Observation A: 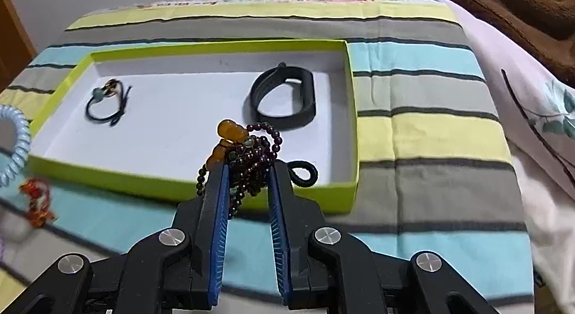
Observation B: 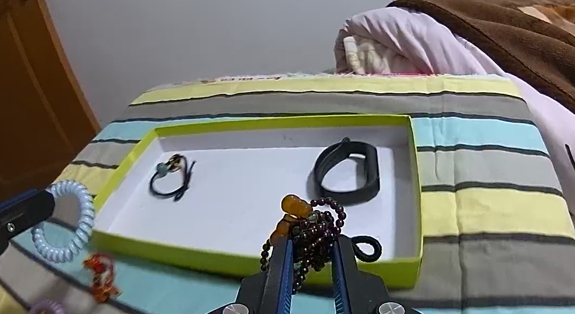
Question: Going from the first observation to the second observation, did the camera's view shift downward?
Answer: no

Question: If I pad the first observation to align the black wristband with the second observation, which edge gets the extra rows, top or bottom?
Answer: top

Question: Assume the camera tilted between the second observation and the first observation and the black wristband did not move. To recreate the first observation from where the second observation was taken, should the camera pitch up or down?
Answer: down

